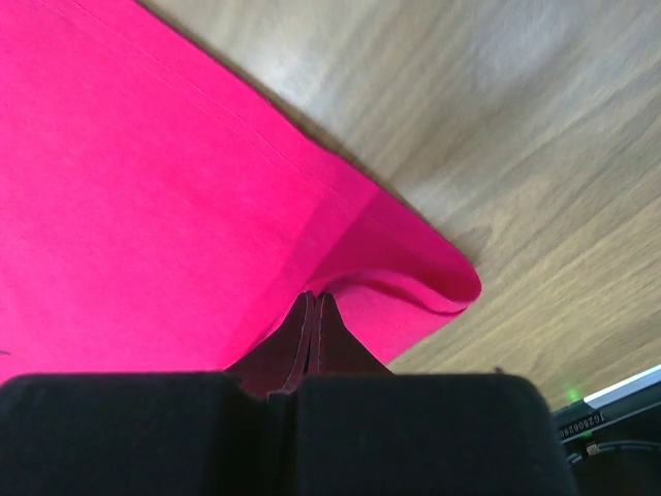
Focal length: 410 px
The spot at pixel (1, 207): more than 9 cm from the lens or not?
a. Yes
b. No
a
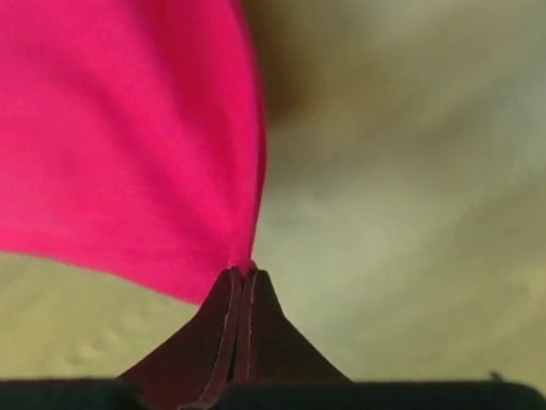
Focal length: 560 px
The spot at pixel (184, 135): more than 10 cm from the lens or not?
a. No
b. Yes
b
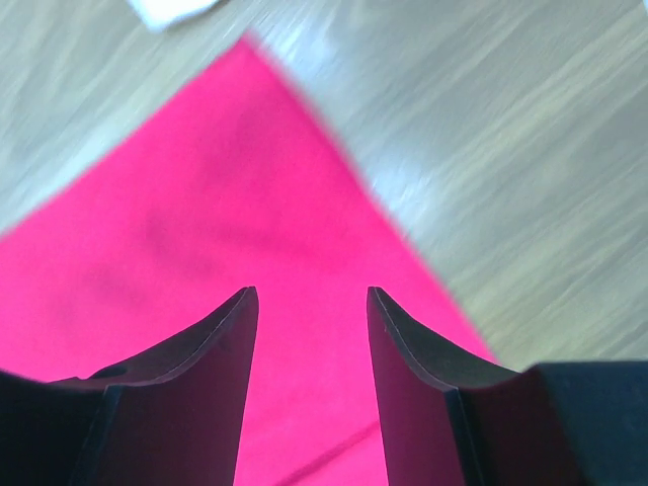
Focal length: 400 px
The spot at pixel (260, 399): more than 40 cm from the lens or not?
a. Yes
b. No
b
